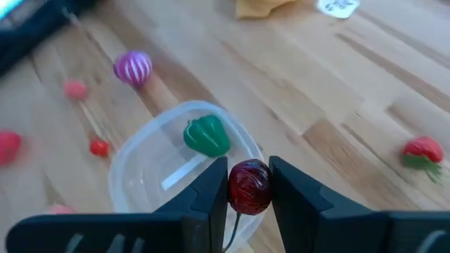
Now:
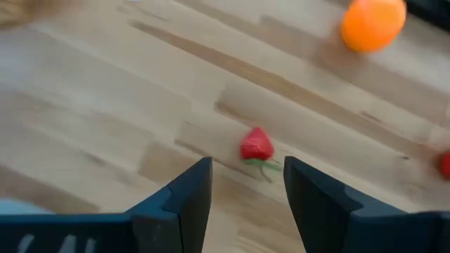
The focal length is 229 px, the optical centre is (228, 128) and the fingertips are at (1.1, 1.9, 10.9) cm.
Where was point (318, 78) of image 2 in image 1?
out of view
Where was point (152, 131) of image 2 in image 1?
[325, 110]
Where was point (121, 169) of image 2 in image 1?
[290, 130]
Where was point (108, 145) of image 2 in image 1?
[288, 109]
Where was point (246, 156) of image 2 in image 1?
[406, 156]
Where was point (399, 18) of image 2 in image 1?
out of view
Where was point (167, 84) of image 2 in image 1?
[349, 81]
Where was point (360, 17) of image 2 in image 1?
out of view
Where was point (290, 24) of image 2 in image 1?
out of view
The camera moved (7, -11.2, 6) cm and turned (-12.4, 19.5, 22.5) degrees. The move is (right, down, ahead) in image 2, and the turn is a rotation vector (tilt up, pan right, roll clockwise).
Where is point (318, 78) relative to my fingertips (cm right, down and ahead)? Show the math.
In image 1: out of view, so can't triangulate
Depth: about 23.7 cm
Right of the camera = (x - centre x) * depth / focal length = (318 - 228) * 23.7 / 229 = 9.3 cm
Down from the camera = (y - centre y) * depth / focal length = (78 - 128) * 23.7 / 229 = -5.2 cm
Offset = (right, down, depth) - fingertips = (9.3, -5.2, 23.7) - (1.1, 1.9, 10.9) = (8.2, -7.1, 12.8) cm
Would closing now pinch that exact spot? no
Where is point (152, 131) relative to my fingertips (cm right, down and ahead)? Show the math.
In image 1: (325, 110)
Lens distortion: small
With the camera's turn undone = (325, 110) rotated by (12.4, -19.5, -22.5) degrees = (223, 42)
Parallax in y = 42 - 131 = -89 px
Pixels from centre = 42 - 128 = -86 px
Depth = (focal length * move down - pixels from centre * move ahead) / parallax = (229 * (-11.2) - (-86) * 6) / (-89) = (-2564.8 - (-516)) / (-89) = -2048.8 / (-89) = 23.0 cm
Right of the camera = (x - centre x) * depth / focal length = (152 - 228) * 23.0 / 229 = -7.6 cm
Down from the camera = (y - centre y) * depth / focal length = (131 - 128) * 23.0 / 229 = 0.3 cm
Offset = (right, down, depth) - fingertips = (-7.6, 0.3, 23.0) - (1.1, 1.9, 10.9) = (-8.7, -1.6, 12.1) cm
Would closing now pinch that exact spot? no
